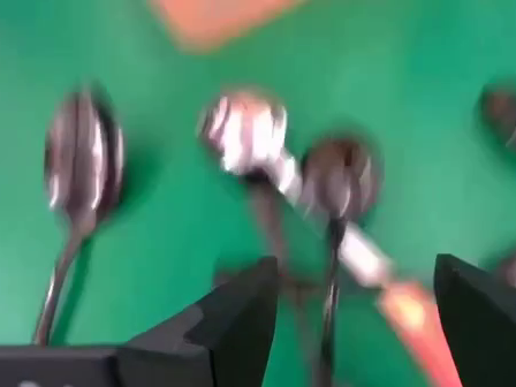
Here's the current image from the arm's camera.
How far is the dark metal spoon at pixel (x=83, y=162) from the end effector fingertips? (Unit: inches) Close to 5.6 inches.
